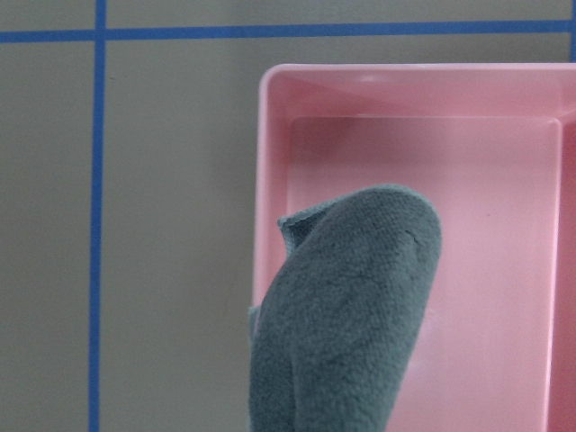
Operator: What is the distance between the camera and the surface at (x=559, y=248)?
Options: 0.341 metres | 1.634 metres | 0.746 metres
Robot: 0.341 metres
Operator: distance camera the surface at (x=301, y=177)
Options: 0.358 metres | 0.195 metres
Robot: 0.358 metres
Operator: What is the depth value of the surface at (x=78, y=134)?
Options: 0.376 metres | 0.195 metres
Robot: 0.376 metres
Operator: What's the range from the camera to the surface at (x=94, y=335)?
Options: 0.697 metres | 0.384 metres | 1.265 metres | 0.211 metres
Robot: 0.384 metres
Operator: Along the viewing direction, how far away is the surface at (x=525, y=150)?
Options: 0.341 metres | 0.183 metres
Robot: 0.341 metres
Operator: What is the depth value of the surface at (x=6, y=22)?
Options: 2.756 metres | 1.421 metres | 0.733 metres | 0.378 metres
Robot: 0.378 metres
